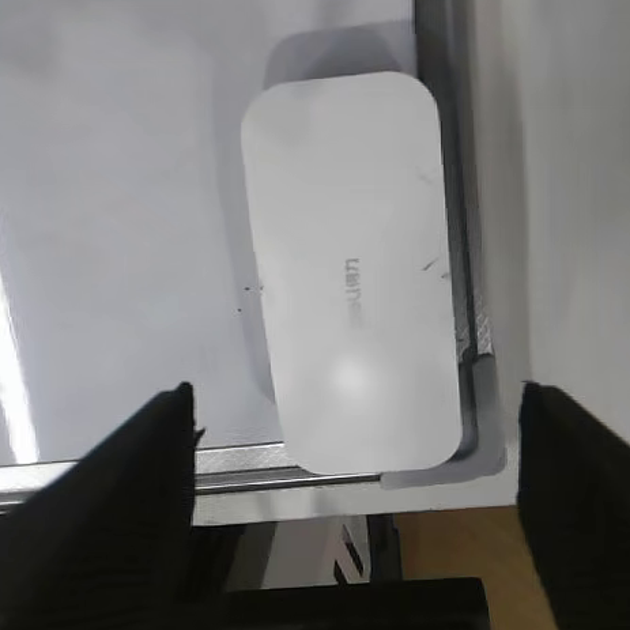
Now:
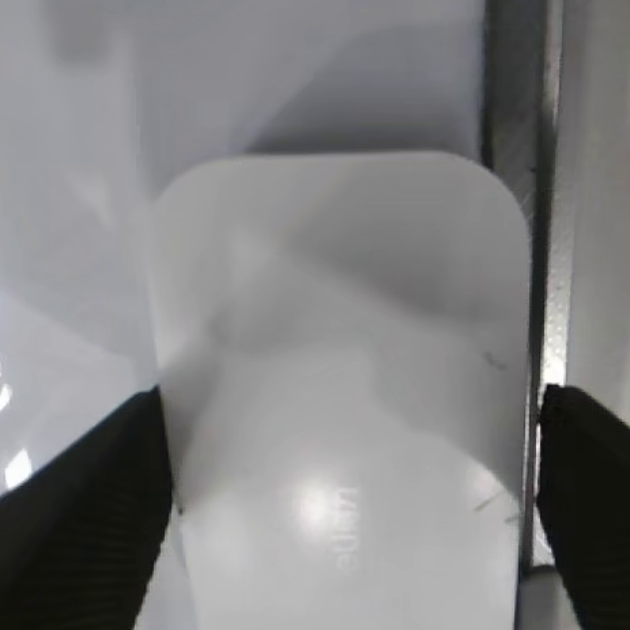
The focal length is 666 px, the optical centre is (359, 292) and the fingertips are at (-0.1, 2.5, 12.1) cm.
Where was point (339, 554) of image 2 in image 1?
[349, 303]
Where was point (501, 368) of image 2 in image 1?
[429, 182]
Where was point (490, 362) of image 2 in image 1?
[421, 179]
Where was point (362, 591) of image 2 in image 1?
[364, 330]
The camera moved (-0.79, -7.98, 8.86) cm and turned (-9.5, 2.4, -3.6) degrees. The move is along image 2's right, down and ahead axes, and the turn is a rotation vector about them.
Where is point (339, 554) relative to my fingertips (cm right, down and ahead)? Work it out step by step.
In image 1: (349, 303)
Lens distortion: small
With the camera's turn undone = (349, 303) rotated by (9.5, -2.4, 3.6) degrees = (324, 190)
Shift in y = 190 - 554 = -364 px
Pixels from centre = 190 - 292 = -102 px
Depth = (focal length * move down - pixels from centre * move ahead) / shift = (666 * (-7.98) - (-102) * 8.86) / (-364) = (-5314.68 - (-903.72)) / (-364) = -4410.96 / (-364) = 12.1 cm
Right of the camera = (x - centre x) * depth / focal length = (339 - 359) * 12.1 / 666 = -0.4 cm
Down from the camera = (y - centre y) * depth / focal length = (554 - 292) * 12.1 / 666 = 4.8 cm
From the fingertips = (right, down, depth) - fingertips = (-0.4, 4.8, 12.1) - (-0.1, 2.5, 12.1) = (-0.3, 2.3, 0.0) cm
Between the fingers? no
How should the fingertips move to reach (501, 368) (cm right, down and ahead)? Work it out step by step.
In image 1: (429, 182)
Lens distortion: small
With the camera's turn undone = (429, 182) rotated by (9.5, -2.4, 3.6) degrees = (414, 69)
Shift in y = 69 - 368 = -299 px
Pixels from centre = 69 - 292 = -223 px
Depth = (focal length * move down - pixels from centre * move ahead) / shift = (666 * (-7.98) - (-223) * 8.86) / (-299) = (-5314.68 - (-1975.78)) / (-299) = -3338.9 / (-299) = 11.2 cm
Right of the camera = (x - centre x) * depth / focal length = (501 - 359) * 11.2 / 666 = 2.4 cm
Down from the camera = (y - centre y) * depth / focal length = (368 - 292) * 11.2 / 666 = 1.3 cm
From the fingertips = (right, down, depth) - fingertips = (2.4, 1.3, 11.2) - (-0.1, 2.5, 12.1) = (2.5, -1.2, -0.9) cm
Between the fingers? maybe
